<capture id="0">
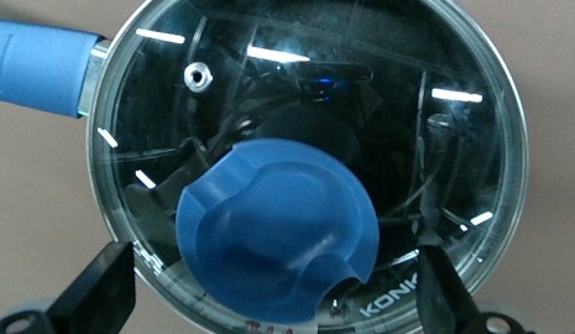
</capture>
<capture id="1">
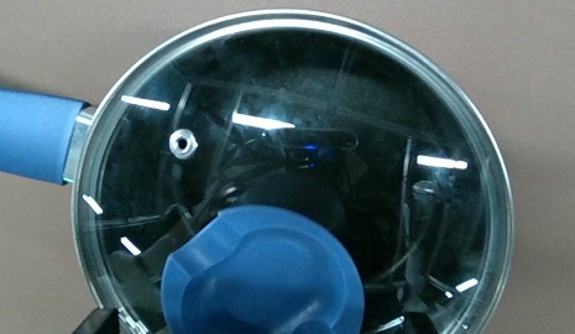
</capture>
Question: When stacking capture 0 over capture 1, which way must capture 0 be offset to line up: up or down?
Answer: Down.

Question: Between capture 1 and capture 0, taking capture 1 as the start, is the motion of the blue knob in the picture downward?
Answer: No.

